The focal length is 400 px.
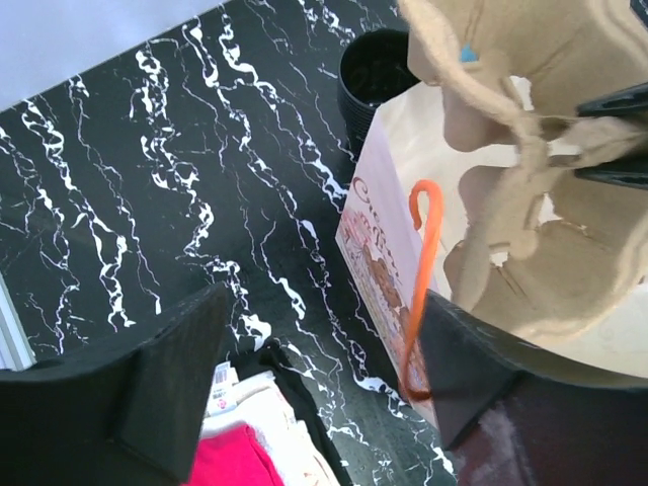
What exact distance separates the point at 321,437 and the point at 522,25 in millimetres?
389

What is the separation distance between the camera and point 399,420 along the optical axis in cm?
42.4

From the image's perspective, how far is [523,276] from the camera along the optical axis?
0.662 feet

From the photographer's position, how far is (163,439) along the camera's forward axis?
0.09 metres

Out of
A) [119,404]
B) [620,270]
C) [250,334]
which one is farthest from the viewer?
[250,334]

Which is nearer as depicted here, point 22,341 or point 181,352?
point 181,352

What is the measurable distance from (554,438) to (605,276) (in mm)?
161

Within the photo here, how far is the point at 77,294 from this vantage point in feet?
1.50

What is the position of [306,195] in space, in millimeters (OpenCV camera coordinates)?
(-23, -61, 478)

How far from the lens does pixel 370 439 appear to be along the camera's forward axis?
42.0 cm

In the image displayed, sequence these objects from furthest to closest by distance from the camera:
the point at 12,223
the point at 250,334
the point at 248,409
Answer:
the point at 12,223, the point at 250,334, the point at 248,409

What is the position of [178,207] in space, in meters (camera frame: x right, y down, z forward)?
(-0.178, -0.048, 0.478)

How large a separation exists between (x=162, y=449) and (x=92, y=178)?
1.597 ft

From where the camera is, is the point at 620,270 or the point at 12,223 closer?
the point at 620,270

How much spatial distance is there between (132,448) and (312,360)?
0.37 m

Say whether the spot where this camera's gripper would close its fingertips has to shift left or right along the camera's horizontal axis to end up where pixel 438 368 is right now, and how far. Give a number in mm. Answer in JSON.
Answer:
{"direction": "right", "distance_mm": 37}

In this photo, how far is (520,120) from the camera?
12.4cm

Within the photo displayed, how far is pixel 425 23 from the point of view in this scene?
0.14m

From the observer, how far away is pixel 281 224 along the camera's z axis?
47.1 cm

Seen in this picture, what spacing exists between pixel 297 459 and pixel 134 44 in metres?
0.55

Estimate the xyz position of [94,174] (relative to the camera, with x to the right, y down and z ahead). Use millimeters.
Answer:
(-288, -90, 488)

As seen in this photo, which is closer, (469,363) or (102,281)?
(469,363)

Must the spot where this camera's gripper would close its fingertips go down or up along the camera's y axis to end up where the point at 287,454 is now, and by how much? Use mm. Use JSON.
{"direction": "down", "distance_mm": 180}

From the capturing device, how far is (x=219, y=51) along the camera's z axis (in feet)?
1.71

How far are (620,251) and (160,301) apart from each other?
0.43 m

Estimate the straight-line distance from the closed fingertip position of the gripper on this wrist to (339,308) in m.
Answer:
0.30

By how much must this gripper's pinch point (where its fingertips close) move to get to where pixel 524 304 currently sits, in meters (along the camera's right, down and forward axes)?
(0.101, 0.009, 0.045)
